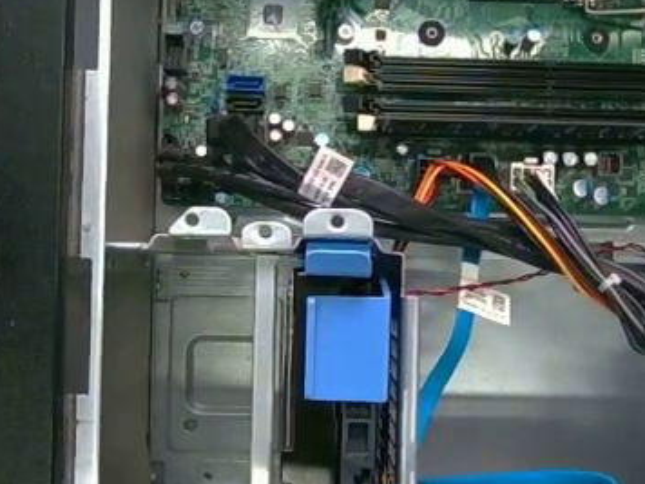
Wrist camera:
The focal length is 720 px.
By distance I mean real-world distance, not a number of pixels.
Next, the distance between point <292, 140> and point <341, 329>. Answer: ~16.0 cm
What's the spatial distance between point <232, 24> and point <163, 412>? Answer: ~18.0 cm
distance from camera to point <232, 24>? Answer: ~32.6 cm
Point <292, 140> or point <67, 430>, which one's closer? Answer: point <67, 430>
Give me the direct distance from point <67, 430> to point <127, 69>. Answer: ~14.3 cm
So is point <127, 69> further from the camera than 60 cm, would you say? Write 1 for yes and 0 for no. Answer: 0
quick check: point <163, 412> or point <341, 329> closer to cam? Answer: point <341, 329>
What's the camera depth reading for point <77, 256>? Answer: ~17.0 cm
